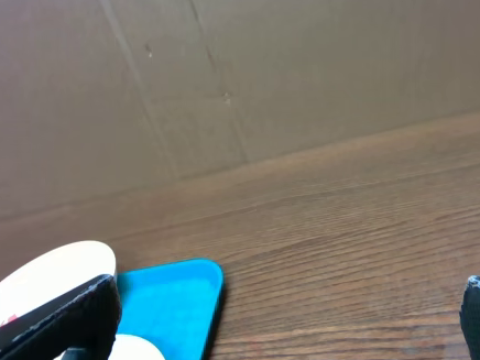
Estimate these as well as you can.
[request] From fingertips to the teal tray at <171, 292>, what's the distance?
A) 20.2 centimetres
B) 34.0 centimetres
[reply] B)
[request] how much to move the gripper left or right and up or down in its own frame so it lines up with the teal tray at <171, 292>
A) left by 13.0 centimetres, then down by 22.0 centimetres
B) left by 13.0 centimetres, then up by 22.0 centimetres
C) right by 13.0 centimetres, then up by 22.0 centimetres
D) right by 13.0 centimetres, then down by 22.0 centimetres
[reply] A)
